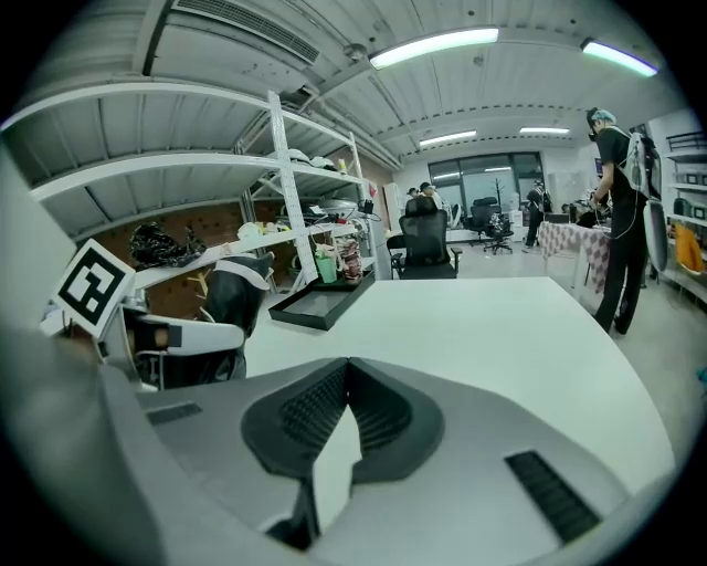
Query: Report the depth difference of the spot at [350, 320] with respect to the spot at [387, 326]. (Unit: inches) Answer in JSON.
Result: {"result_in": 2.1}
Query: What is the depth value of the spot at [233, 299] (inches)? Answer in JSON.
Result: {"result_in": 6.5}
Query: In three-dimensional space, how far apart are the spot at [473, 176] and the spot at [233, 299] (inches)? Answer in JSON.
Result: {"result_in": 228.1}
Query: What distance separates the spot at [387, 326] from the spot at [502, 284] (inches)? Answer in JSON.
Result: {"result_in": 13.6}
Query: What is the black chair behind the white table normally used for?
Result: Sitting at a desk
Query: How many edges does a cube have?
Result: Twelve edges
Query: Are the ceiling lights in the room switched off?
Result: No, the ceiling lights are switched on.
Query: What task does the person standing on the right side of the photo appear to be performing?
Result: The person appears to be handling items at a table covered with a checkered cloth.
